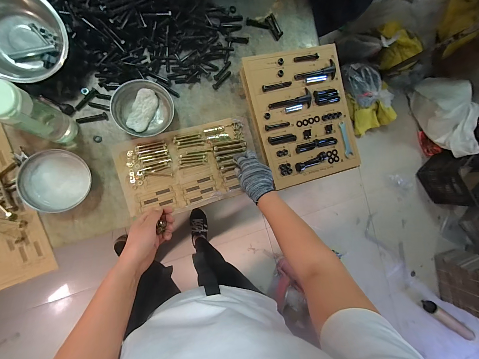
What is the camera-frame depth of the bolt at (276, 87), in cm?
62.5
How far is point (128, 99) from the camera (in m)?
0.537
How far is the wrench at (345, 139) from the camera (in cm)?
65.5
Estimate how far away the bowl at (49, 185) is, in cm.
51.7
